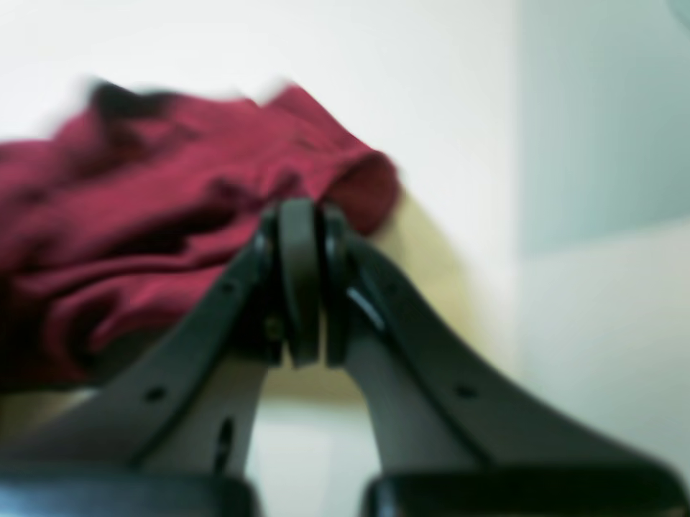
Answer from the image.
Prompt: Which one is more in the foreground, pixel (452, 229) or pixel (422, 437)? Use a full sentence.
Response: Looking at pixel (452, 229) and pixel (422, 437), what sits nearer the lens is pixel (422, 437).

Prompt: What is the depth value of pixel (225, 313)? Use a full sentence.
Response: Looking through the camera, pixel (225, 313) is about 76 mm away.

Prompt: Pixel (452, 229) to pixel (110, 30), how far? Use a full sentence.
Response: A straight line from pixel (452, 229) to pixel (110, 30) would be 250 mm long.

